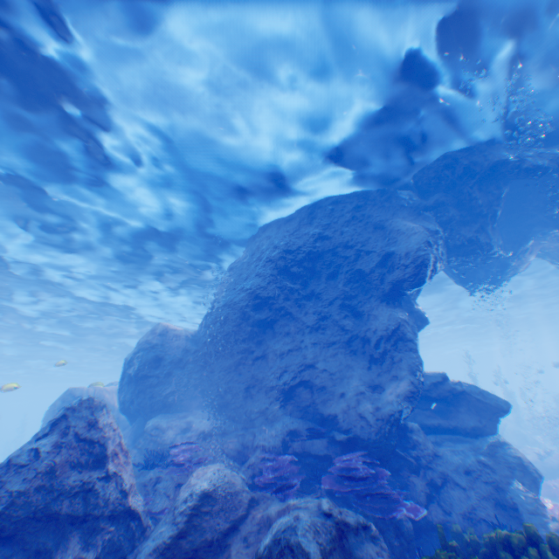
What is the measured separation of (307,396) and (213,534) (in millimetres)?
4802

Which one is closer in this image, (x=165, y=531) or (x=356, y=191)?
(x=165, y=531)

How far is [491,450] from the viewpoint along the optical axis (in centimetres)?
884

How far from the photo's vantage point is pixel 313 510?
16.8 feet

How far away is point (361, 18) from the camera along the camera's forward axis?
6.70m

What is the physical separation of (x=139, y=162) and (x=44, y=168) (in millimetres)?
3254

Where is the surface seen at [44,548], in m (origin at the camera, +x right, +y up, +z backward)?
(-4.25, -4.86, -5.06)

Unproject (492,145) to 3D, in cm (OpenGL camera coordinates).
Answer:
(797, 503, -1048)

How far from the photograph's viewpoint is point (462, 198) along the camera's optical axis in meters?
11.2

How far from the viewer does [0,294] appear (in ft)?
58.6

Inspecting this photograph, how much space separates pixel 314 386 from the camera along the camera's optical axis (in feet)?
32.6

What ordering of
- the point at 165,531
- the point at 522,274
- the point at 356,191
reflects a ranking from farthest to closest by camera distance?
the point at 522,274 > the point at 356,191 > the point at 165,531

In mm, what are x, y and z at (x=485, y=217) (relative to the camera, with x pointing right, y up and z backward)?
(8348, 2535, -11344)

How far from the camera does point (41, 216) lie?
11789 mm

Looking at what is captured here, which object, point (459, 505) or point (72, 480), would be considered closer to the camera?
point (72, 480)

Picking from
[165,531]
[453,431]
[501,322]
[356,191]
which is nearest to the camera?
[165,531]

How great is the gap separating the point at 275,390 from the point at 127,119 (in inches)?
394

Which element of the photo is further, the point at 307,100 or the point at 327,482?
the point at 307,100

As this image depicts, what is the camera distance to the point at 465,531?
721cm

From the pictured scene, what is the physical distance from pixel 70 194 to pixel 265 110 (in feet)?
27.1

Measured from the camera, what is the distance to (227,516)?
5.98 meters

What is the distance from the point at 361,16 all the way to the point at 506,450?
12969 mm

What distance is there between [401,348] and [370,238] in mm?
4548
